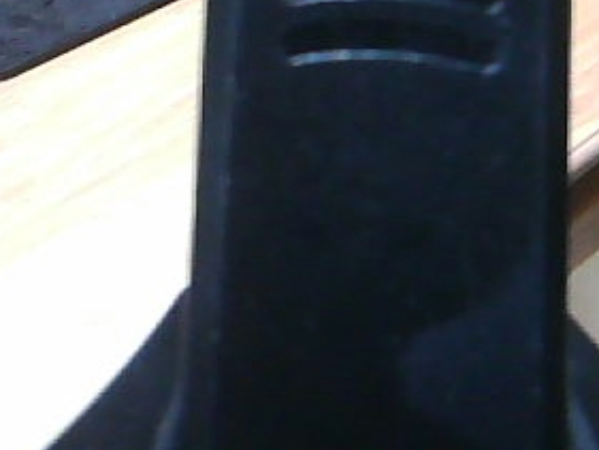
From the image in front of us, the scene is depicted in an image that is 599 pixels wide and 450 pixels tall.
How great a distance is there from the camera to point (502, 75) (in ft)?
0.30

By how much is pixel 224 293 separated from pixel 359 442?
0.68 inches

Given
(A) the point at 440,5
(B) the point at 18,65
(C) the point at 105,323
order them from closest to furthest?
(A) the point at 440,5, (C) the point at 105,323, (B) the point at 18,65

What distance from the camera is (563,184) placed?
0.10 m

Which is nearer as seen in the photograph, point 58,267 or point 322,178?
point 322,178

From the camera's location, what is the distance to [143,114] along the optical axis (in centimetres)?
61.9

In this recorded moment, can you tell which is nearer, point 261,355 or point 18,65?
point 261,355

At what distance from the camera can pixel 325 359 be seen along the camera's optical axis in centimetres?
9.3

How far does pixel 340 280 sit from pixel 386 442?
14 millimetres

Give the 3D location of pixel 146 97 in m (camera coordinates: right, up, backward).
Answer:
(-0.092, 0.077, -0.630)

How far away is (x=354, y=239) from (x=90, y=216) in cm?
47.8

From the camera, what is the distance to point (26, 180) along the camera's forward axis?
58.5cm

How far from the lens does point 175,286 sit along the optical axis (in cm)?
51.2

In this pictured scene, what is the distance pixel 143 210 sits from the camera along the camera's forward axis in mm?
555

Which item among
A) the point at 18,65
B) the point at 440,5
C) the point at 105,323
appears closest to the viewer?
the point at 440,5

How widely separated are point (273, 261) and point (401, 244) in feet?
0.04

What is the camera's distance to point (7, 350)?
1.625 ft

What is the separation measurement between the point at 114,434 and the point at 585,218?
0.54 metres

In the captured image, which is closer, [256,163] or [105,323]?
[256,163]

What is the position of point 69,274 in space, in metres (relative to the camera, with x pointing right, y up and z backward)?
(-0.112, -0.023, -0.528)

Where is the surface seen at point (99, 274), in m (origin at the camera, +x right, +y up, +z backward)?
(-0.097, -0.023, -0.525)

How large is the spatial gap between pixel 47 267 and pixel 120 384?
0.44 meters

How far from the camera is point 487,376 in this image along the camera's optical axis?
0.09 m
